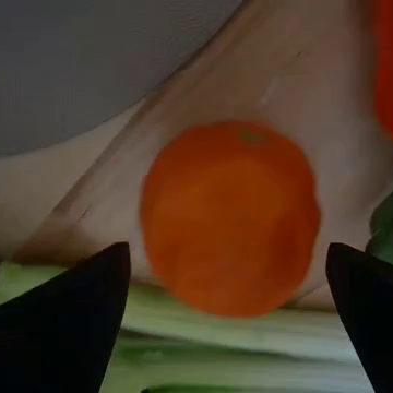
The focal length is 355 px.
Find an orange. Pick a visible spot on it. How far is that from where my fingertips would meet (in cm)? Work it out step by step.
Where the fingertips would meet: at (233, 261), depth ≈ 11.0 cm
Orange: at (229, 214), depth ≈ 11.6 cm
Ahead = object depth − fingertip depth = 11.6 − 11.0 = 0.6 cm
Right of the fingertips ≈ -0.1 cm
Down from the fingertips ≈ -1.4 cm
Straight-line distance = √(ahead² + right² + down²) = √(0.6² + (-0.1)² + (-1.4)²) = 1.5 cm
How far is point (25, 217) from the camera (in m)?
0.19
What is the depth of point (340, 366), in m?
0.19
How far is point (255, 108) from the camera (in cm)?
15.6
